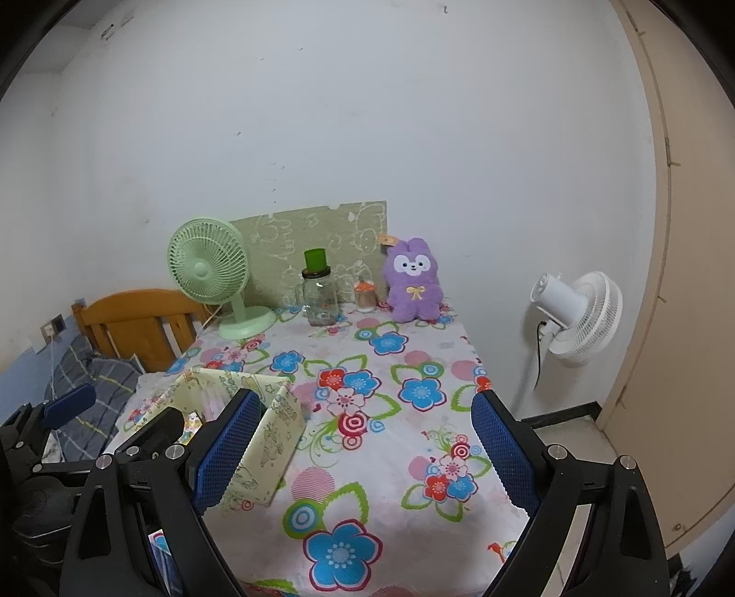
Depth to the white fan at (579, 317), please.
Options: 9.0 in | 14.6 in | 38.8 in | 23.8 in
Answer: 23.8 in
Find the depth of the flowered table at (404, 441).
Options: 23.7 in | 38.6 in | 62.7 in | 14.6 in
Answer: 14.6 in
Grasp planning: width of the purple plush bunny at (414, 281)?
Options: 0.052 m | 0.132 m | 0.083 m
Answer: 0.132 m
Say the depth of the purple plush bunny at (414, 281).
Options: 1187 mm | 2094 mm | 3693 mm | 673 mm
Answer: 673 mm
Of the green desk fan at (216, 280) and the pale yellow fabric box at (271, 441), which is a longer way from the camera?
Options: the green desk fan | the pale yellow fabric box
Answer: the green desk fan
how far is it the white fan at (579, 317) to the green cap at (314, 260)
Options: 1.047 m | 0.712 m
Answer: 0.712 m
